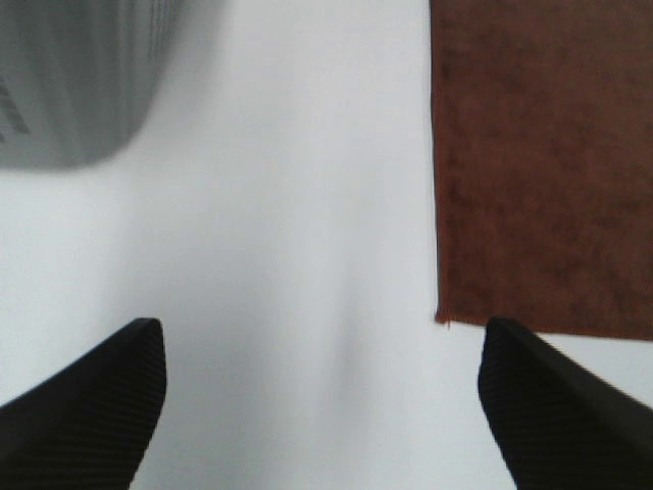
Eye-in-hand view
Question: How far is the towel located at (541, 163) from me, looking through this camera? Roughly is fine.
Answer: About 36 cm.

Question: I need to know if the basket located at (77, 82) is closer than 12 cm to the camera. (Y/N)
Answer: N.

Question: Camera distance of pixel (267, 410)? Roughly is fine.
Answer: About 25 cm.

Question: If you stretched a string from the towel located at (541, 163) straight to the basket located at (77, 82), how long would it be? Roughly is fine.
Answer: About 31 cm.

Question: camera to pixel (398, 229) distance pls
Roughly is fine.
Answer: About 31 cm.

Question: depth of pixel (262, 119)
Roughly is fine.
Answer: About 31 cm.

